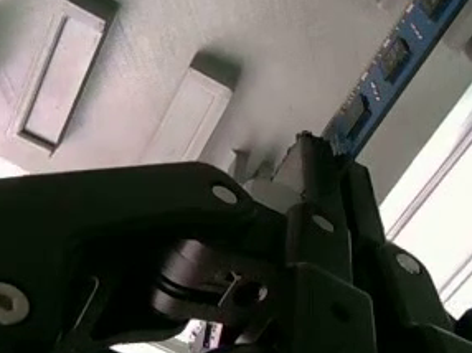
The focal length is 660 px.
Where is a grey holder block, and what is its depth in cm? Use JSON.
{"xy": [84, 17], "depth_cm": 21.1}
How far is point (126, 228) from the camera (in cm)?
9.7
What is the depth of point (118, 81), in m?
0.235
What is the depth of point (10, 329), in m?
0.072
